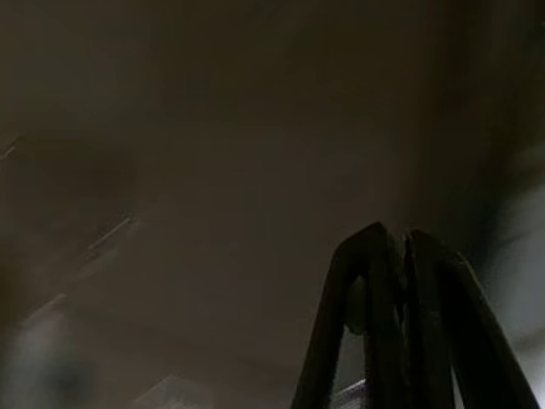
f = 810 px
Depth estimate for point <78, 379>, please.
27.7 centimeters
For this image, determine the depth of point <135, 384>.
26.4 centimeters
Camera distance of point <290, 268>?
23.1 centimeters
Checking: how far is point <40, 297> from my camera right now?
28.2 centimeters
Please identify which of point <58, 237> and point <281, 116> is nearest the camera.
point <281, 116>
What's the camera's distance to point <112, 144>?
26.3 centimeters
